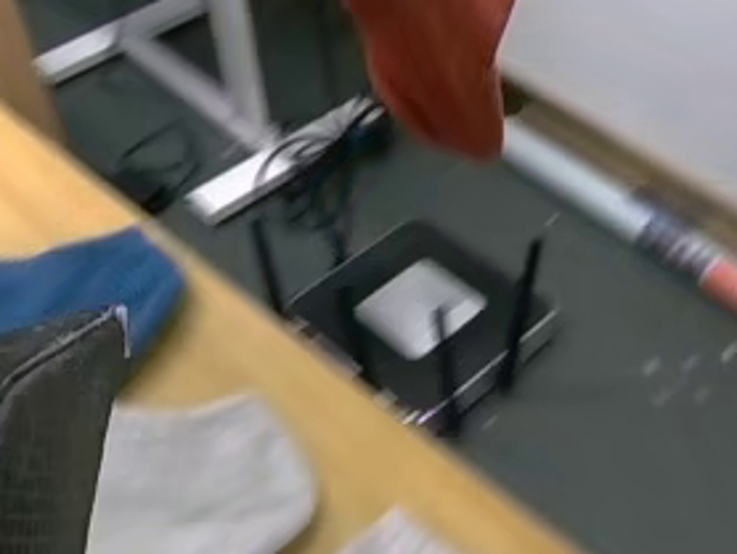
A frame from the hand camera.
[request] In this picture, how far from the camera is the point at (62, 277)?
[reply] Approximately 397 mm
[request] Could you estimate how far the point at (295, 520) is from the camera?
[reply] Approximately 325 mm
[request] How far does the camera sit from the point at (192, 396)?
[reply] Approximately 370 mm
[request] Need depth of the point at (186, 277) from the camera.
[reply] Approximately 405 mm
